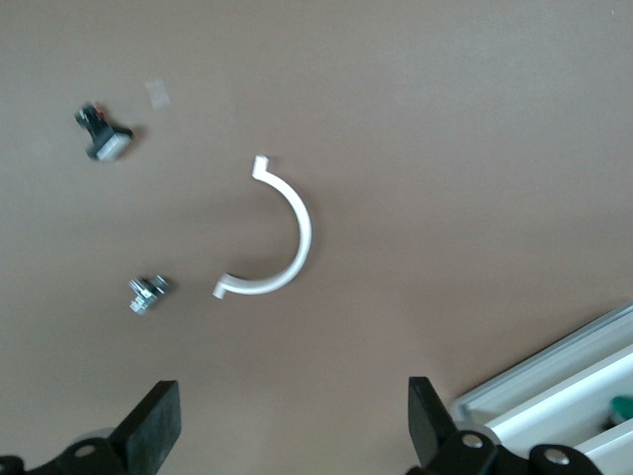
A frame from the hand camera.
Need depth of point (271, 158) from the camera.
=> 48.0 centimetres
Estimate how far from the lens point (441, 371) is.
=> 53.3 centimetres
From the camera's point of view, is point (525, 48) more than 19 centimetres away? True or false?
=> True
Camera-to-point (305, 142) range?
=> 47.1 centimetres
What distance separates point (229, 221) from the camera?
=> 50.7 centimetres
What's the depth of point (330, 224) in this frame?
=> 49.5 centimetres
